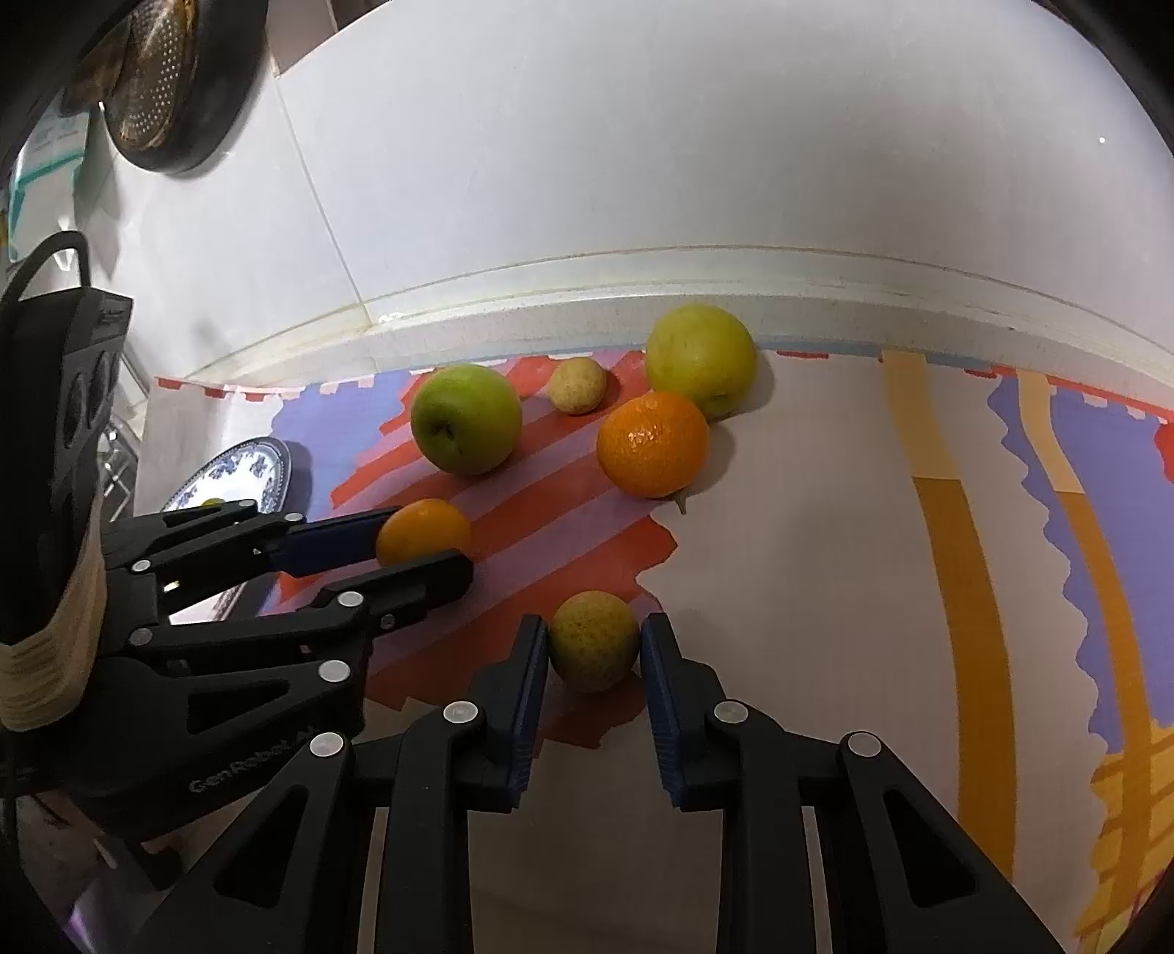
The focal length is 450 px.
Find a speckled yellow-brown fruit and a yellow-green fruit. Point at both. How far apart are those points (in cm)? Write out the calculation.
Speckled yellow-brown fruit: at (577, 385), depth ≈ 20.1 cm
Yellow-green fruit: at (593, 627), depth ≈ 11.5 cm
Difference in the image plane ≈ 8.7 cm
Depth difference = 20.1 − 11.5 = 8.6 cm
Straight-line distance = √(difference in the image plane² + depth difference²) = √(8.7² + 8.6²) = 12.2 cm
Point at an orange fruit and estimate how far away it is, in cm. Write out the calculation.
Pixel: (654, 442)
Opposite edges: (605, 472), (704, 418)
Size in the image = √((704 − 605)² + (472 − 418)²) = 113 px
Physical size ≈ 4.0 cm
Distance from the camera = focal length × physical size / size in the image = 450 × 4.0 / 113 = 15.9 cm
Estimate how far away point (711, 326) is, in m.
0.17
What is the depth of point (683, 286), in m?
0.20
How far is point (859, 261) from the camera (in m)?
0.17
